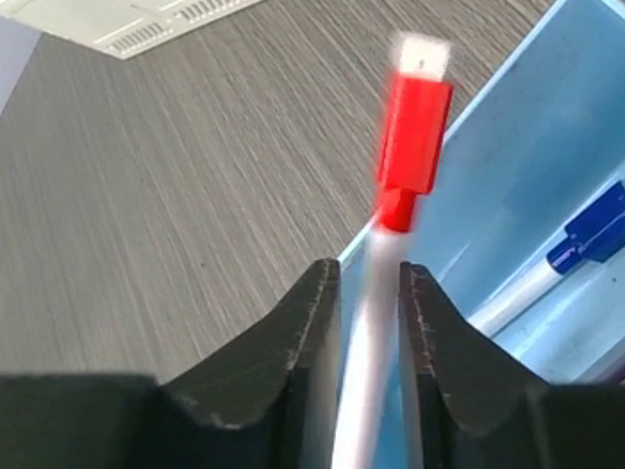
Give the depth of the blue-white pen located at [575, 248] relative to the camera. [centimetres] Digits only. 20.8
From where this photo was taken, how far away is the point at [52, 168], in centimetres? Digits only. 54.2
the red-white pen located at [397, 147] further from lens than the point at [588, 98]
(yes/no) No
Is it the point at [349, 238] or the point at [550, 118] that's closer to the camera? point at [550, 118]
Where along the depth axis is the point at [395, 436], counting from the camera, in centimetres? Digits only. 25.8
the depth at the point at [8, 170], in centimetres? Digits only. 61.1
